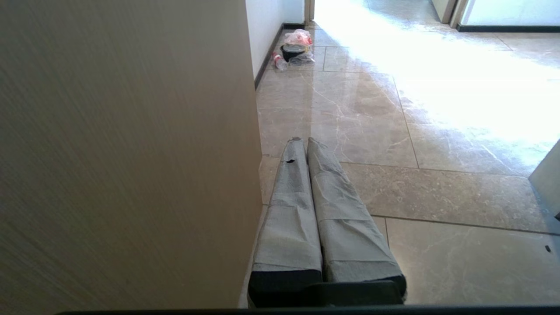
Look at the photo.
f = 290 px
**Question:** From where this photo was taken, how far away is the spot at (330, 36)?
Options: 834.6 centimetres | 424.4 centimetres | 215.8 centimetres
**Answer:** 215.8 centimetres

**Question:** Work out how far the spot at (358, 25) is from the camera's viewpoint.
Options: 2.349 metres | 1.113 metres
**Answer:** 2.349 metres

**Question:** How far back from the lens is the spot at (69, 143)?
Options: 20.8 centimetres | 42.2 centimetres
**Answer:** 20.8 centimetres

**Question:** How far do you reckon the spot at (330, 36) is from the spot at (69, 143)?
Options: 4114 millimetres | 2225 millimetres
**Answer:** 2225 millimetres

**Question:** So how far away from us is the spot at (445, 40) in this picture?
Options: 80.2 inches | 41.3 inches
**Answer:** 80.2 inches

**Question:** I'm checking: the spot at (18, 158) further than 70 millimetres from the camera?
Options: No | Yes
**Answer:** Yes

